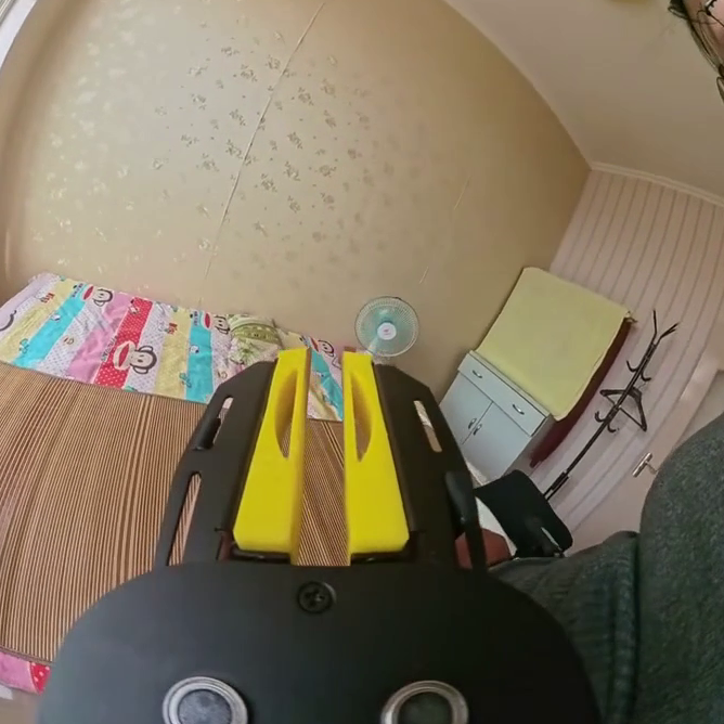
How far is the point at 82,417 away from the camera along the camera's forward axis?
84.6 centimetres

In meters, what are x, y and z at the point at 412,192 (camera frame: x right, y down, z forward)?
(0.436, -1.387, 2.273)

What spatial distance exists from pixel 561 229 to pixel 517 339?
166.2 cm

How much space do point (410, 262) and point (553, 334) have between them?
176.5cm

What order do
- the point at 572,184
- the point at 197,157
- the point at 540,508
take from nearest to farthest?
the point at 540,508 → the point at 197,157 → the point at 572,184

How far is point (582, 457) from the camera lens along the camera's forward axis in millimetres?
2715

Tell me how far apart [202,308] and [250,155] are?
3.799 ft

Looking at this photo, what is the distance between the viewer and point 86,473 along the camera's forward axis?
696 millimetres

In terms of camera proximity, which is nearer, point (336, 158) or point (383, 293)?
point (336, 158)

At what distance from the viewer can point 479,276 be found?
3.049 m

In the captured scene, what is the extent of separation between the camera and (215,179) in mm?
1662

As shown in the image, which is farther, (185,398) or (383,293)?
(383,293)

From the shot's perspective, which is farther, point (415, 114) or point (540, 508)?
point (415, 114)

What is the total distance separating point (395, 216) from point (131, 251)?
79.84 inches

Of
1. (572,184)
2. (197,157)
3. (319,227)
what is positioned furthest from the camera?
(572,184)

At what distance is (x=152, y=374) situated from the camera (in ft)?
4.187

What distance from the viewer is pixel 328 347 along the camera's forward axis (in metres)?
2.571

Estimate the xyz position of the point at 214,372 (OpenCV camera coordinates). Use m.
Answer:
(-0.815, 0.058, 1.553)

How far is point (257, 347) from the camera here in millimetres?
1901

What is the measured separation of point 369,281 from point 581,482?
3.048 m

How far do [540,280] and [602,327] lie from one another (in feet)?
3.053

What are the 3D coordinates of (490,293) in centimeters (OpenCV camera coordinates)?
(145.9, -76.8, 324.4)

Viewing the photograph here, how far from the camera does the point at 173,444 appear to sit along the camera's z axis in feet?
3.310
